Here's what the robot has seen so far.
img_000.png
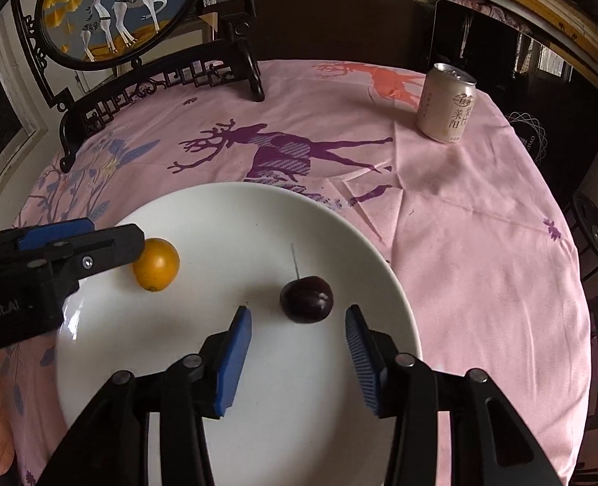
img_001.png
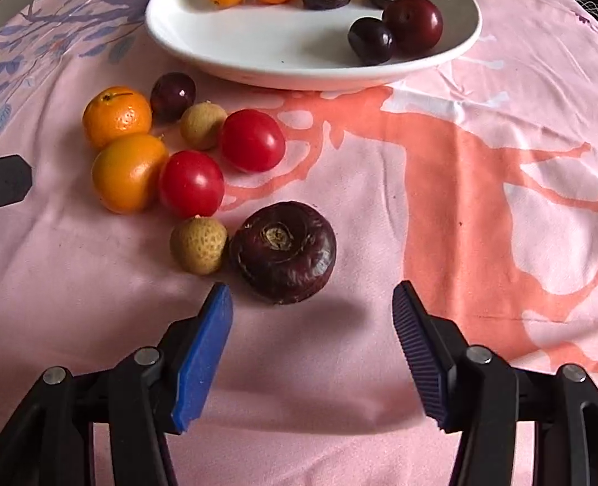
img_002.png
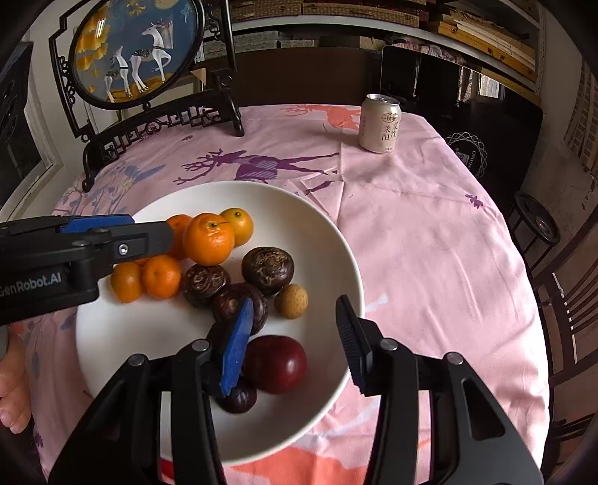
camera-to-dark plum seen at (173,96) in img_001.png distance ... 17 cm
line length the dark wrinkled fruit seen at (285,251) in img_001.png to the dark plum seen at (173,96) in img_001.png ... 11 cm
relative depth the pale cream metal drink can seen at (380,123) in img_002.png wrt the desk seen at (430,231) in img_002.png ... 7 cm
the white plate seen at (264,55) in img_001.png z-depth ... 20 cm
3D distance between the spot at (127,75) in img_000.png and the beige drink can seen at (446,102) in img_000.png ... 46 cm
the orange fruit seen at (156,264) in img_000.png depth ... 14 cm
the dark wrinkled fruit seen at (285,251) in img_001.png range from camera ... 13 cm
